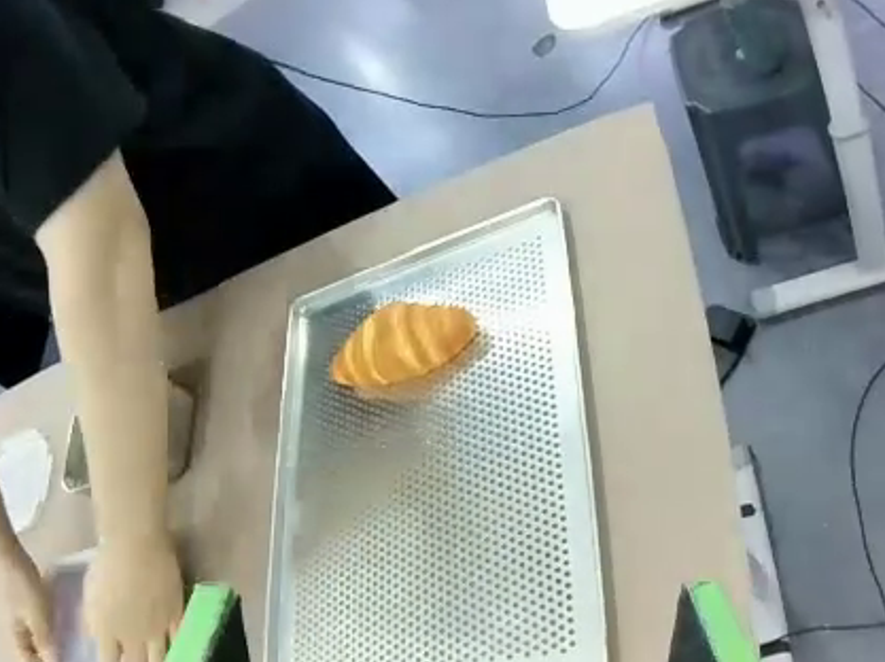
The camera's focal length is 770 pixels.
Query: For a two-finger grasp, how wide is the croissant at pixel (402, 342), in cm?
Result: About 6.6 centimeters.
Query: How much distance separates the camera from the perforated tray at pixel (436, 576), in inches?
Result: Estimated at 22.8 inches.
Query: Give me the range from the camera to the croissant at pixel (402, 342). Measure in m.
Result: It's 0.632 meters away.
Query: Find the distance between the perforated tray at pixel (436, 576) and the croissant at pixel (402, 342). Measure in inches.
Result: Approximately 7.5 inches.
